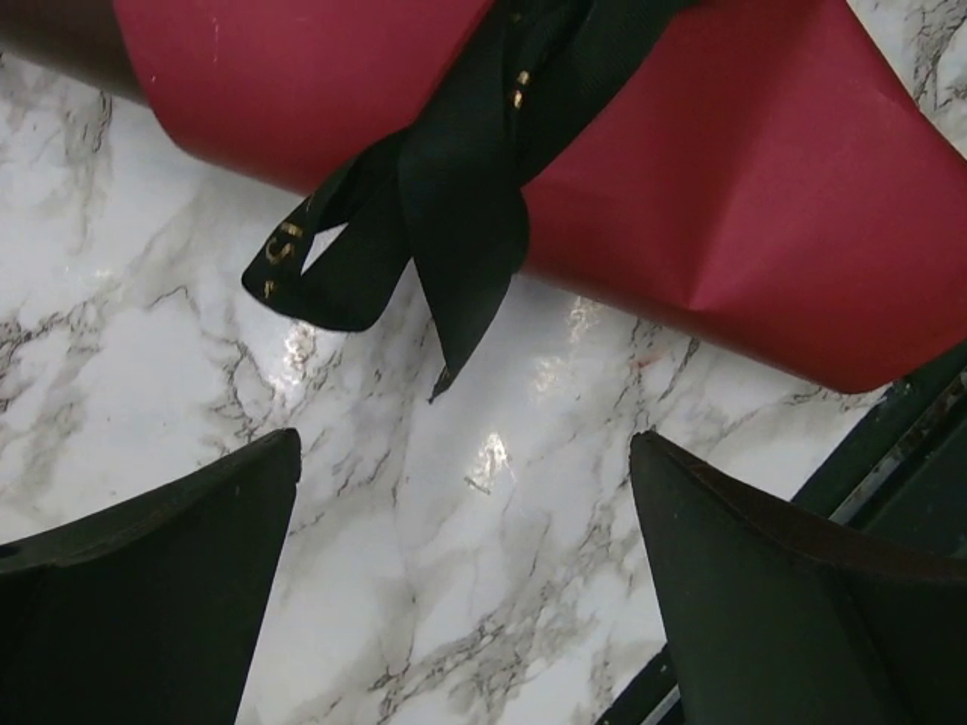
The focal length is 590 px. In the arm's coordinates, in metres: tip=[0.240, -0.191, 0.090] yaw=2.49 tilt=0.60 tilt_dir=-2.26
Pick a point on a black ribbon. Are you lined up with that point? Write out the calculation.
Black ribbon: at (431, 197)
Where the gripper would land if lowered vertically: (466, 364)
Gap right in the image ~ -0.005 m
Gap up in the image ~ 0.060 m
Image right, in the arm's axes = (cos(yaw), sin(yaw)) = (cos(2.49), sin(2.49)) = (-0.795, 0.606)
Image up, in the arm's axes = (-sin(yaw), cos(yaw)) = (-0.606, -0.795)
Move = gap right * image right + gap up * image up = -0.005 * (-0.795, 0.606) + 0.060 * (-0.606, -0.795) = (-0.032, -0.051) m
Goal = tip + move = (0.240, -0.191) + (-0.032, -0.051) = (0.208, -0.242) m
Distance to move = sqrt((-0.032)**2 + (-0.051)**2) = 0.060 m
Lined up (within 0.02 m)? 0.060 >= 0.02, so no
